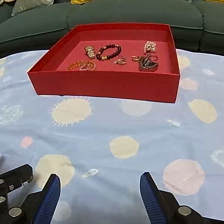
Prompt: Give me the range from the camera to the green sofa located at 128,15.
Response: 79.9 cm, roughly.

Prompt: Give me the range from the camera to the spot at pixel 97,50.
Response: 41.2 cm, roughly.

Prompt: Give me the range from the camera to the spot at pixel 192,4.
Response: 80.4 cm, roughly.

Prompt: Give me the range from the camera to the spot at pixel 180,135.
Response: 21.5 cm, roughly.

